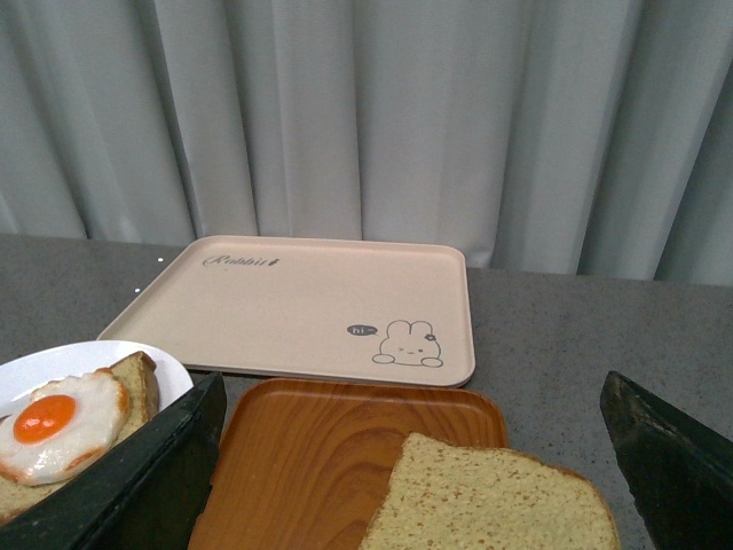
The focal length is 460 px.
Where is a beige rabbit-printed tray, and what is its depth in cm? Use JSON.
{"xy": [306, 308], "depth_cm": 51.6}
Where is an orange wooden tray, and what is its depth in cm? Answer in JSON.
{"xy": [312, 447], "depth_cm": 35.7}
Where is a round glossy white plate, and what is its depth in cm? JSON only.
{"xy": [26, 372], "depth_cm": 40.0}
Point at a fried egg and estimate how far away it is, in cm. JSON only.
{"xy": [75, 417], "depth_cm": 33.5}
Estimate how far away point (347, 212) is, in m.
0.60
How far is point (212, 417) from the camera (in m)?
0.09
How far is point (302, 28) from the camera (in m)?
0.48
